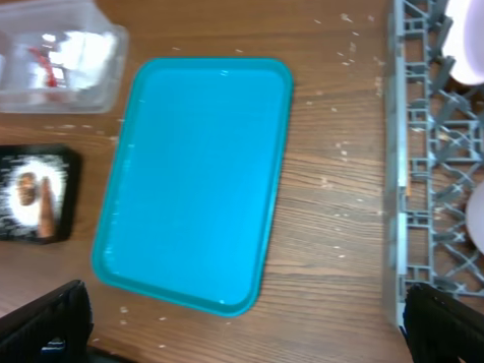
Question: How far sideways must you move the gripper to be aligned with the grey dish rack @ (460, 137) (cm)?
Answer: The off-center distance of the grey dish rack @ (460, 137) from the gripper centerline is 27.4 cm right.

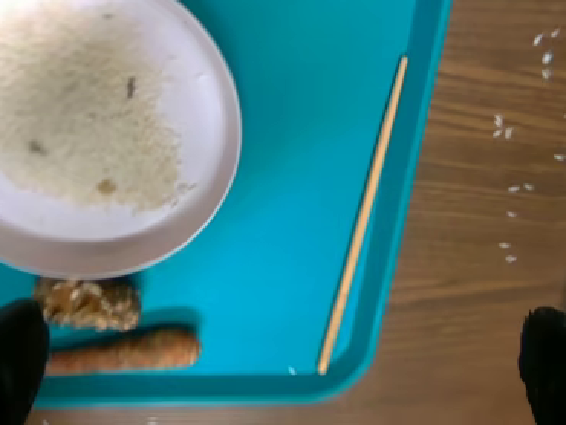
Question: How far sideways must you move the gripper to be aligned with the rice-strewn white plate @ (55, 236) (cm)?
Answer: The off-center distance of the rice-strewn white plate @ (55, 236) from the gripper centerline is 14.3 cm left.

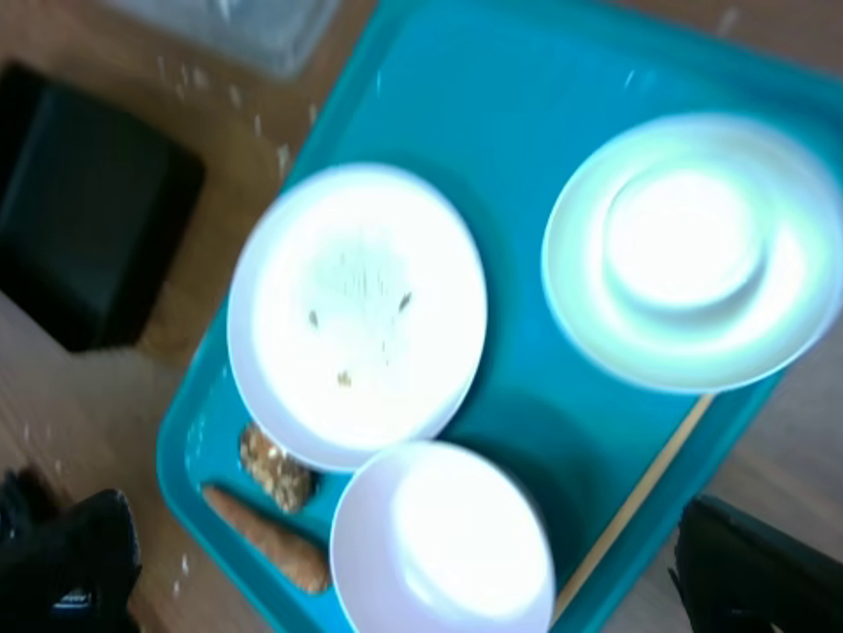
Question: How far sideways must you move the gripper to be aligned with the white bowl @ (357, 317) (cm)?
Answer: The off-center distance of the white bowl @ (357, 317) from the gripper centerline is 3.1 cm left.

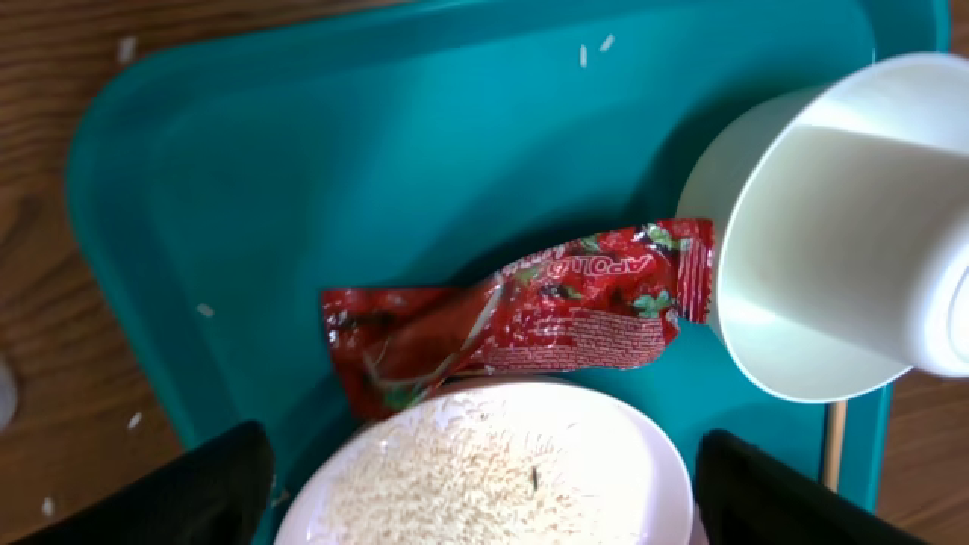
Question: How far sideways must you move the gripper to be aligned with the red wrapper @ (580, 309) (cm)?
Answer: The off-center distance of the red wrapper @ (580, 309) from the gripper centerline is 3.4 cm right.

